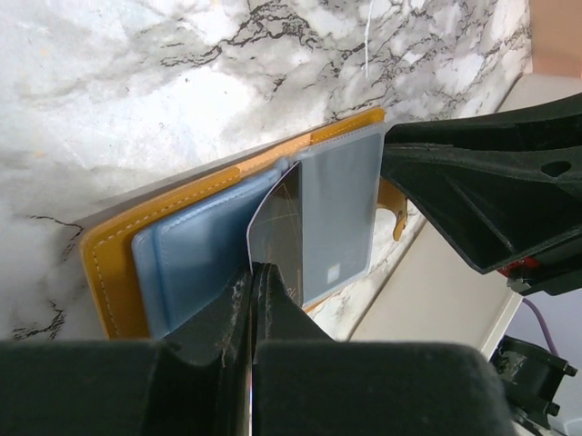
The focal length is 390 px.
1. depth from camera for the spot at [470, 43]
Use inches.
10.3 inches
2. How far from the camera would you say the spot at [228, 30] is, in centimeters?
11.9 centimeters
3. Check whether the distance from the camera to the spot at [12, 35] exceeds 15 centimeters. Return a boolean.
False
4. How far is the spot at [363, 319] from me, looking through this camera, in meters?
0.297 meters
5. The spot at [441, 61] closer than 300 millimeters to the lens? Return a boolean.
True
